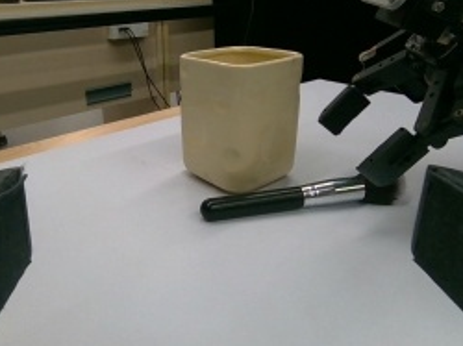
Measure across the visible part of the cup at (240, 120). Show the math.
Real size ~ 9.6 cm
Endpoints: (182, 120), (297, 120)
Size in pixels = 297 - 182 = 115 px
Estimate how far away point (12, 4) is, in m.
1.33
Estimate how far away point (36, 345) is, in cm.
20.0
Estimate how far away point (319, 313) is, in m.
0.21
